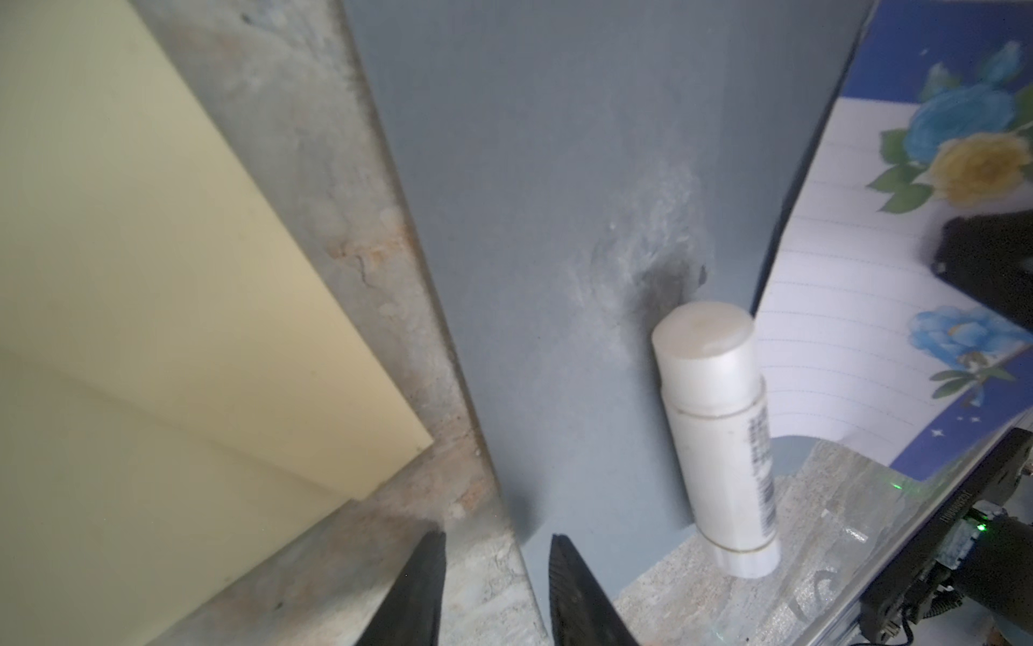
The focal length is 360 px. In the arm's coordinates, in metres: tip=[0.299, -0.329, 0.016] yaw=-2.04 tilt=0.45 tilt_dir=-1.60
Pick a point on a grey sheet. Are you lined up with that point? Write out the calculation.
Grey sheet: pixel (600, 133)
Spot straight below the gripper: (486, 536)
Gap right in the picture: about 0.025 m
Gap up in the picture: about 0.095 m
Picture right, in the arm's axes = (cos(yaw), sin(yaw)) = (cos(-2.04), sin(-2.04)) = (-0.452, -0.892)
Picture up, in the arm's axes = (-sin(yaw), cos(yaw)) = (0.892, -0.452)
Move = gap right * picture right + gap up * picture up = 0.025 * (-0.452, -0.892) + 0.095 * (0.892, -0.452) = (0.073, -0.065) m
Target = tip + move = (0.299, -0.329) + (0.073, -0.065) = (0.372, -0.394) m
Distance to move = sqrt(0.073^2 + (-0.065)^2) = 0.098 m
Lined up (within 0.02 m)? 0.098 >= 0.02, so no
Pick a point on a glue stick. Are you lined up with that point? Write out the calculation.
Glue stick: pixel (705, 337)
Spot straight below the gripper: (486, 536)
Gap right in the picture: about 0.052 m
Gap up in the picture: about 0.051 m
Picture right, in the arm's axes = (cos(yaw), sin(yaw)) = (cos(-2.04), sin(-2.04)) = (-0.452, -0.892)
Picture up, in the arm's axes = (-sin(yaw), cos(yaw)) = (0.892, -0.452)
Move = gap right * picture right + gap up * picture up = 0.052 * (-0.452, -0.892) + 0.051 * (0.892, -0.452) = (0.022, -0.069) m
Target = tip + move = (0.299, -0.329) + (0.022, -0.069) = (0.321, -0.398) m
Distance to move = sqrt(0.022^2 + (-0.069)^2) = 0.072 m
Lined up (within 0.02 m)? 0.072 >= 0.02, so no
